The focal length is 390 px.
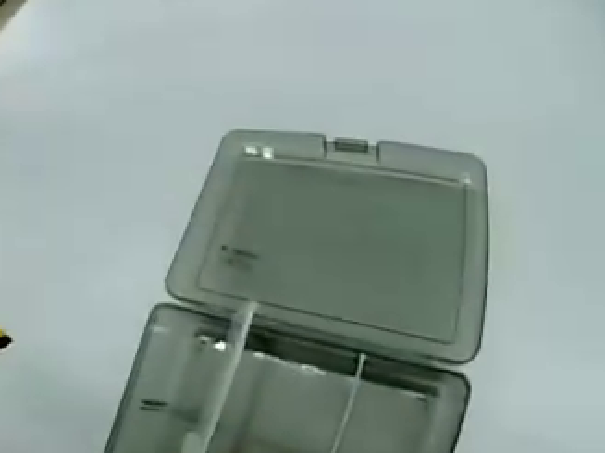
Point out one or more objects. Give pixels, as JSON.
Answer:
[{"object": "divider", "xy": [217, 394]}]

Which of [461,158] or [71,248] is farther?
[71,248]

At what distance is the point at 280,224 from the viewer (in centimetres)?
22.0

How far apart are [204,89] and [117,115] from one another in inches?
3.48

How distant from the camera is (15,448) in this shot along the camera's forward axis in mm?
199

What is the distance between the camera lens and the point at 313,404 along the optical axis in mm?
195

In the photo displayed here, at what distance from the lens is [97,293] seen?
24.7cm

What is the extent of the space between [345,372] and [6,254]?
30.9 cm

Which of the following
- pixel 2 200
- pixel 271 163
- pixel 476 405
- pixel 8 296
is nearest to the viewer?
pixel 476 405

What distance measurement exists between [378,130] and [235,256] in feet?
0.444

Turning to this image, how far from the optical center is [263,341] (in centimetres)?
20.5

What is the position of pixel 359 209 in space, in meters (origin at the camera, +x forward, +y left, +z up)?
(0.219, -0.032, 0.010)

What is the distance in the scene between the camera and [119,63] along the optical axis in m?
0.367

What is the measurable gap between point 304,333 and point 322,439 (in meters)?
0.066

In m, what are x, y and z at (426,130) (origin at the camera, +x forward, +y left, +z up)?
(0.261, -0.089, 0.068)

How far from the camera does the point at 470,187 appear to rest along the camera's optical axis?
20.9cm

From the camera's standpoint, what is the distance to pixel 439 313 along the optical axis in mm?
183

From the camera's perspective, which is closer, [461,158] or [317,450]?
[317,450]
